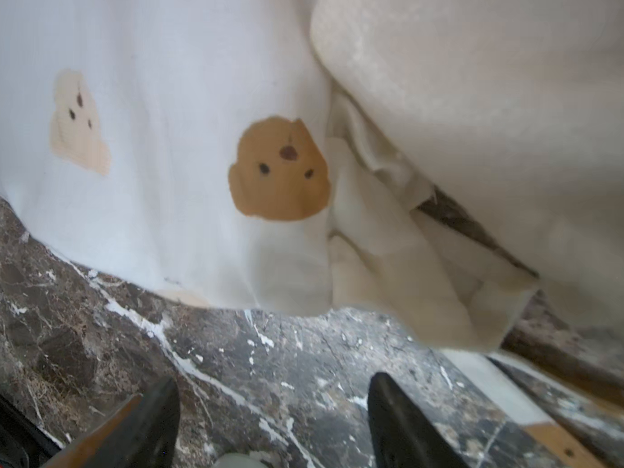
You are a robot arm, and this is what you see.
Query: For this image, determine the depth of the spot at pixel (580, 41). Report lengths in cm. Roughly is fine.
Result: about 7 cm
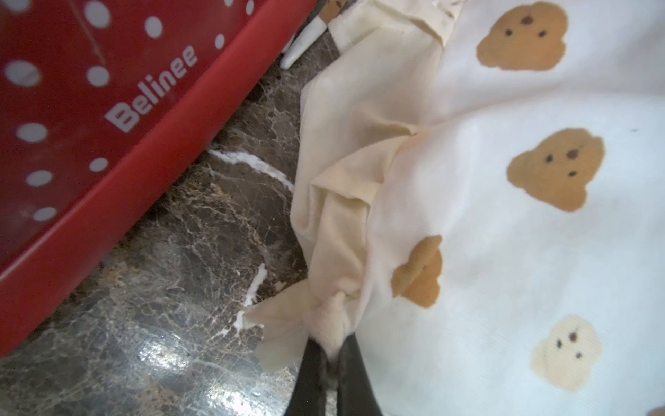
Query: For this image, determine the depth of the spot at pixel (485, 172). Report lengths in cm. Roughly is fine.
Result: about 9 cm
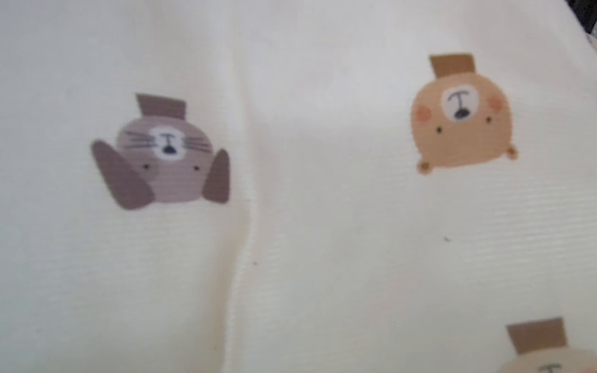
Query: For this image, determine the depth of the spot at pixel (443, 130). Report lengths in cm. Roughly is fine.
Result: about 10 cm
